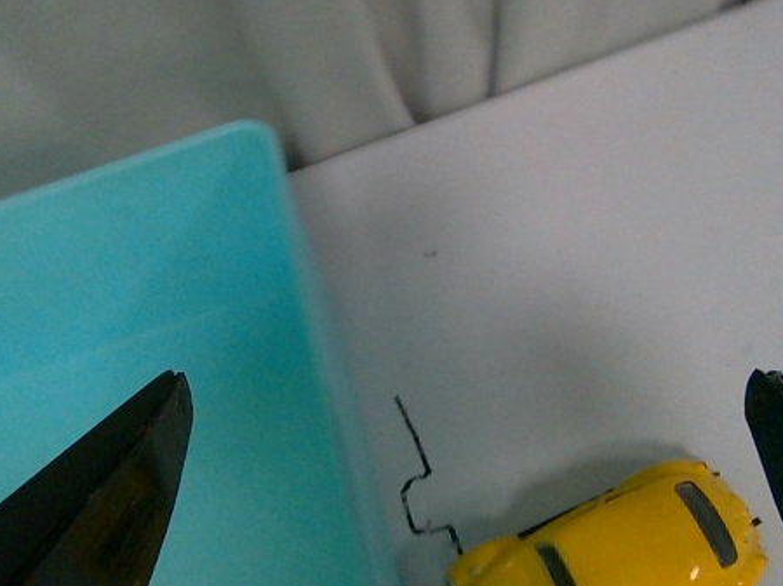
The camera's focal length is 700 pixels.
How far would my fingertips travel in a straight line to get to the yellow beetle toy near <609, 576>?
14.3 cm

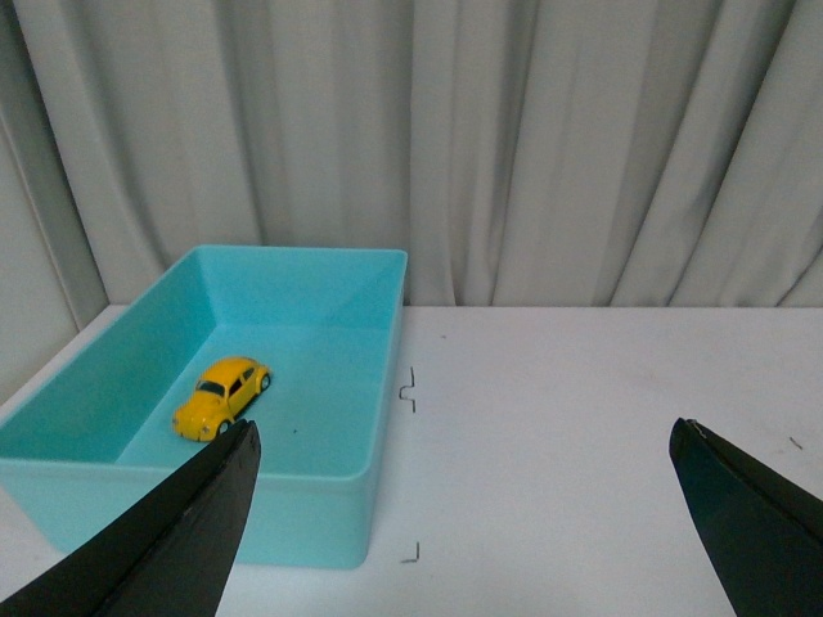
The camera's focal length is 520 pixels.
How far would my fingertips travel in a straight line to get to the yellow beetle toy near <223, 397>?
37.3 cm

